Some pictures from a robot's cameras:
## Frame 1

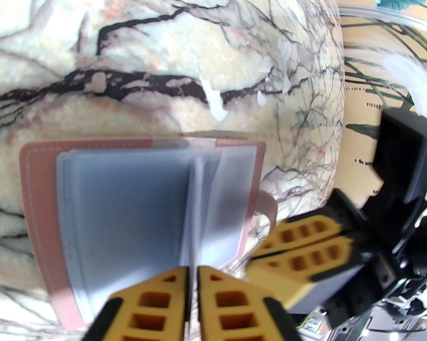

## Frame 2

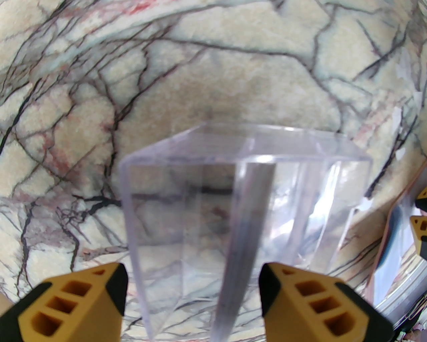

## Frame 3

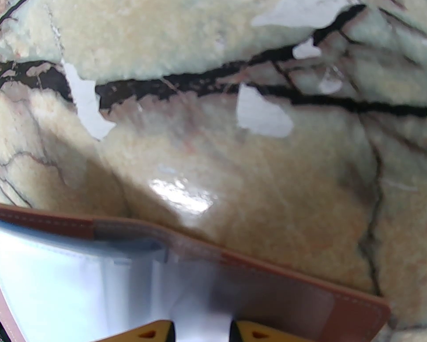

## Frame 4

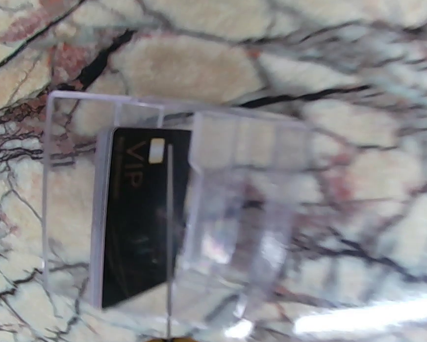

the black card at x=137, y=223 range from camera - 14 cm
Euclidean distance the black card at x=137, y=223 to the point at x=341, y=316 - 14 cm
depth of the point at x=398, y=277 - 17 cm
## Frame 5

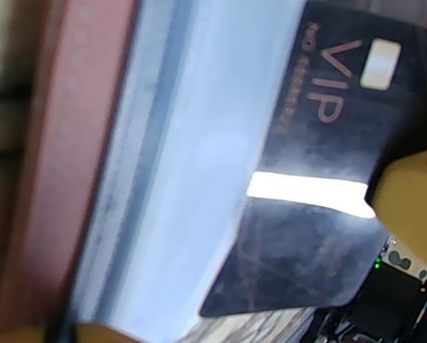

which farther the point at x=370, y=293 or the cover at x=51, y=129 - the point at x=370, y=293
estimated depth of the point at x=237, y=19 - 9 cm
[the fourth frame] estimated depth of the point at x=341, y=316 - 18 cm
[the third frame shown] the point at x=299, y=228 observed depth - 8 cm
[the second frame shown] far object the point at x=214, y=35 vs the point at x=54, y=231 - the point at x=54, y=231
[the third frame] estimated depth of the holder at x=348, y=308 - 8 cm
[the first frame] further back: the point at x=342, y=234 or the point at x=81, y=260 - the point at x=342, y=234
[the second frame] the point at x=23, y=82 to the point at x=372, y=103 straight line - 24 cm
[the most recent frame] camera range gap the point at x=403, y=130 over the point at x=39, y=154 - 6 cm
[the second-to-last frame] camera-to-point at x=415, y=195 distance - 16 cm
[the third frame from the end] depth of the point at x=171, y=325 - 8 cm
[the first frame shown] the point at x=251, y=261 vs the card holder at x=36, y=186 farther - the point at x=251, y=261
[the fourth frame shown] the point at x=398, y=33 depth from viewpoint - 15 cm
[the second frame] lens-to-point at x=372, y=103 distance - 11 cm
